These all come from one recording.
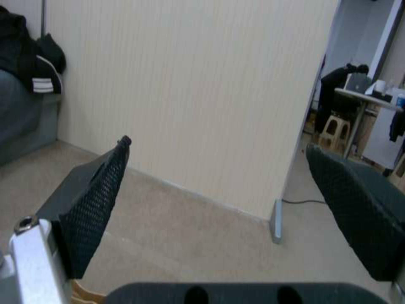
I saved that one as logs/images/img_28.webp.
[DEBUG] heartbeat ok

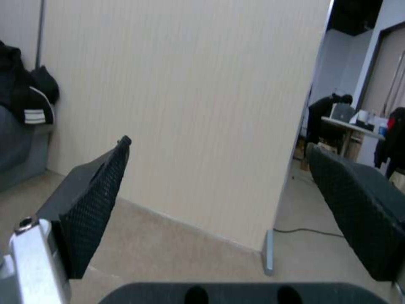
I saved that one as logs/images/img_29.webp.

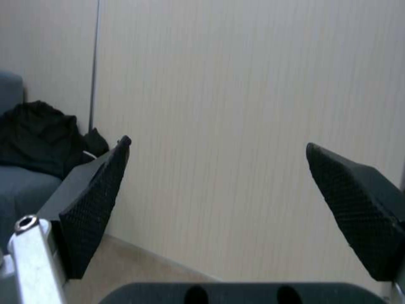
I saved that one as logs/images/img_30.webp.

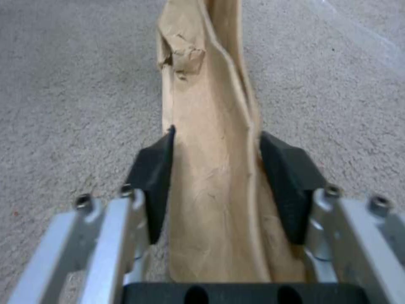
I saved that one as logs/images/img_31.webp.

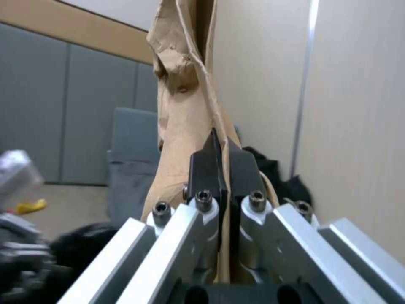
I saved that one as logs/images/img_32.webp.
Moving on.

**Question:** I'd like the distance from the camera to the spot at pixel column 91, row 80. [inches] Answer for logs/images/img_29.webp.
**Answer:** approx. 40.9 inches

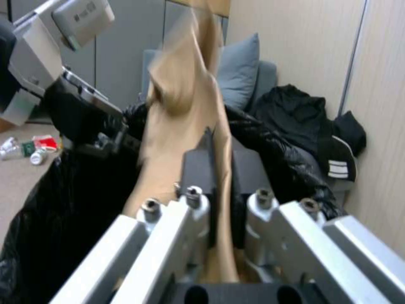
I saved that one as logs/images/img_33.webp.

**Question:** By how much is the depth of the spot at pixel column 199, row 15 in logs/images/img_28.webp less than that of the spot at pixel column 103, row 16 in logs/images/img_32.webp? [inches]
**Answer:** 28.8 inches

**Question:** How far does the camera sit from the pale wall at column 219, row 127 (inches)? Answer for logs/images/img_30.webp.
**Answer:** approx. 35.0 inches

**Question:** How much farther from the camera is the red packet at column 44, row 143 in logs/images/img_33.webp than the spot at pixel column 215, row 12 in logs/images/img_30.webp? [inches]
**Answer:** 12.3 inches

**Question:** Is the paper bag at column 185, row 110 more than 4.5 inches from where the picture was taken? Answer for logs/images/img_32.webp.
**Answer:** yep

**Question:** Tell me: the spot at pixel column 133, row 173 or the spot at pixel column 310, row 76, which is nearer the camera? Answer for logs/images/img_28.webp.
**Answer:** the spot at pixel column 310, row 76

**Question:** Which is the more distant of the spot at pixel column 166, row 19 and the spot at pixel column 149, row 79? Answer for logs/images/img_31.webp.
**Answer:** the spot at pixel column 149, row 79

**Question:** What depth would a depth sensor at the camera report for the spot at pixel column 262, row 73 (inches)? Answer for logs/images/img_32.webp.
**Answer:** approx. 48.6 inches

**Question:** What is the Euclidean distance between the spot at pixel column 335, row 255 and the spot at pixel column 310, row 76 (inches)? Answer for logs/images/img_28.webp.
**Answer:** approx. 26.7 inches

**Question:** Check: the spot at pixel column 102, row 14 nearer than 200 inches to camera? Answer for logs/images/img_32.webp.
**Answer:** yep

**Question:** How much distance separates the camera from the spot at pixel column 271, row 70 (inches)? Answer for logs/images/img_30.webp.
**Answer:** approx. 32.2 inches

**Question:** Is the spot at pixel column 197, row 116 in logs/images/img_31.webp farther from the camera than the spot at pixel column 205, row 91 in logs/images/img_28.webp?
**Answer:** nope

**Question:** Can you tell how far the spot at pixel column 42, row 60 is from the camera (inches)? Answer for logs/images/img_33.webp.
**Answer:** approx. 5.8 inches

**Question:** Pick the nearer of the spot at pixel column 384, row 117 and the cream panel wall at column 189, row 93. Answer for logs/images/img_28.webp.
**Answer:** the cream panel wall at column 189, row 93

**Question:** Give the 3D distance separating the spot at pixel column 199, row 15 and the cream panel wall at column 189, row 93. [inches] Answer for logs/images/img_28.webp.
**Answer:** approx. 10.5 inches

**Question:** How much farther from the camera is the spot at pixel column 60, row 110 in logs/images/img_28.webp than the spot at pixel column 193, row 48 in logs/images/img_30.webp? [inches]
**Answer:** 8.4 inches

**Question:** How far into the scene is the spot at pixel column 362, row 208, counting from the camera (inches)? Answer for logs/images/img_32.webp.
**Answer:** approx. 28.7 inches

